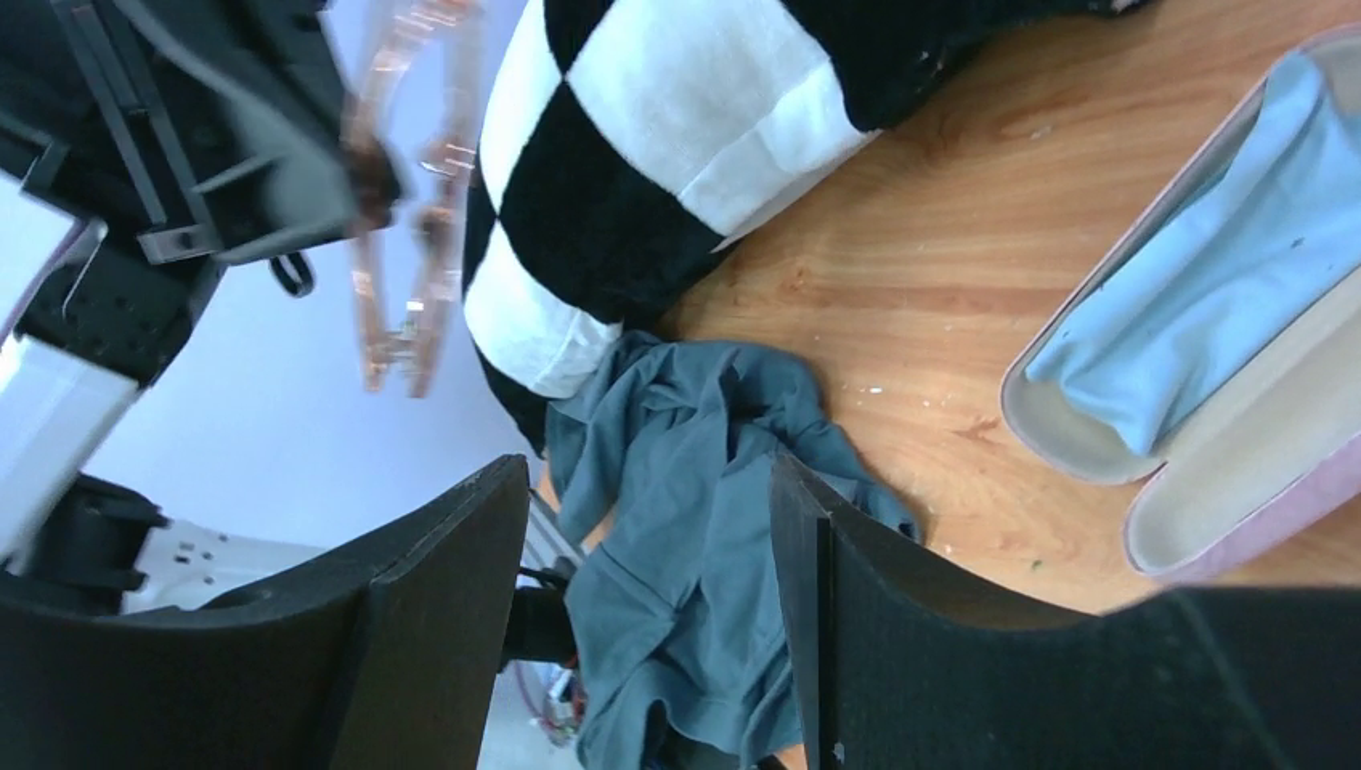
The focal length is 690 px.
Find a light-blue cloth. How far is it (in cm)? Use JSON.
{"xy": [1254, 249], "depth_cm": 21.5}
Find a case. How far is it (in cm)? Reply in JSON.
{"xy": [1254, 469], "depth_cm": 22.4}
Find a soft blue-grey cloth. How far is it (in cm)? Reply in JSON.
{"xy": [663, 466], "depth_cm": 50.6}
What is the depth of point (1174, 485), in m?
0.238
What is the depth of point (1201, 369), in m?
0.231
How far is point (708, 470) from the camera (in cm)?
45.0
